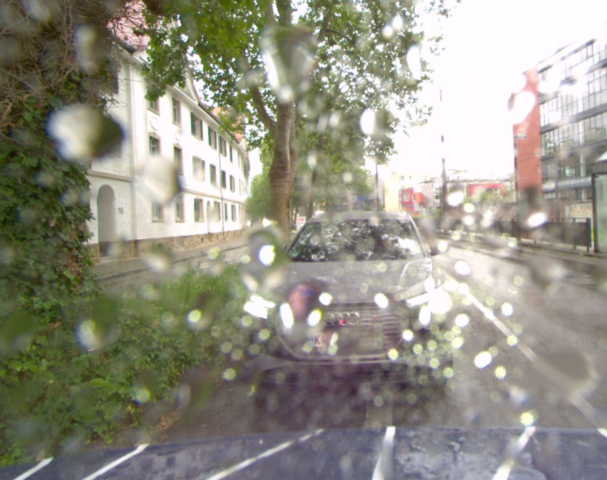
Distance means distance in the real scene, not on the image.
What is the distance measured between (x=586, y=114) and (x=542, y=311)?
3758 centimetres

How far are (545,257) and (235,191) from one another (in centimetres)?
3540

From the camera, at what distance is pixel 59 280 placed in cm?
387

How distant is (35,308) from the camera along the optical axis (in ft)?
12.0

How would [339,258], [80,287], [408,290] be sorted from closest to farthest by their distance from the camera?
[408,290] < [80,287] < [339,258]

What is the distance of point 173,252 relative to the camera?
85.8 feet

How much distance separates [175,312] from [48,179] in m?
3.03

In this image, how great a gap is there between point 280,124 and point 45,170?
7561 mm

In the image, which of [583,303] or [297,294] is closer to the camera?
[297,294]

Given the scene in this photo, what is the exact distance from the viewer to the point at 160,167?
2480 cm

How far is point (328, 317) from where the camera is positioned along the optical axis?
10.6 feet

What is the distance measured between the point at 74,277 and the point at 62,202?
2.05ft

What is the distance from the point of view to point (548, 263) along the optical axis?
11716 millimetres

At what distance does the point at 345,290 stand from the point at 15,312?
2.39m

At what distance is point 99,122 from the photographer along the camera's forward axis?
14.0 feet

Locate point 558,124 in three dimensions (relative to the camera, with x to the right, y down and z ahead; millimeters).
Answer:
(26087, -11757, 37208)

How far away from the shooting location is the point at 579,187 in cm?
3527

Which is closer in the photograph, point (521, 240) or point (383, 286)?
point (383, 286)

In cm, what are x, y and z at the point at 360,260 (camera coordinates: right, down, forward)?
(92, 31, 632)

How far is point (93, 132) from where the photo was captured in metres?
4.17

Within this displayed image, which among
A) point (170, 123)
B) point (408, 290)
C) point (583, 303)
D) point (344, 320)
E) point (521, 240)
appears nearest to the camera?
point (344, 320)

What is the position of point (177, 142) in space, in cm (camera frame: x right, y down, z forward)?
(-729, -599, 2715)

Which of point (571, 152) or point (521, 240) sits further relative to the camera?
point (571, 152)
